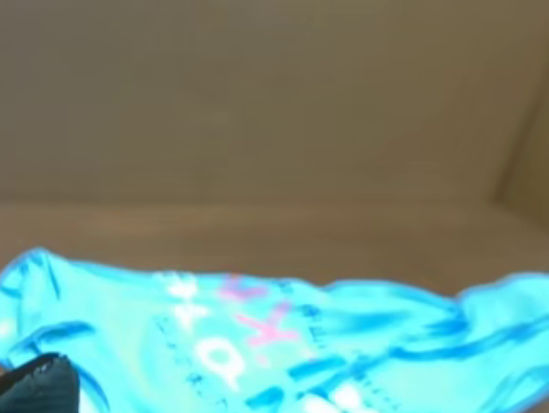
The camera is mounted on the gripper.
Input: How far is the cloth at (271,383) beyond where the jaws currently end, along the gripper axis?
Output: 252 millimeters from the fingertips.
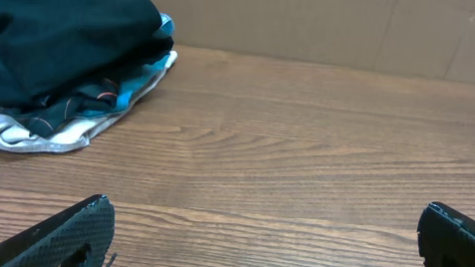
Input: How far is the cloth at (59,37) beyond where the jaws currently end, along the gripper axis?
Output: 230 millimeters from the fingertips.
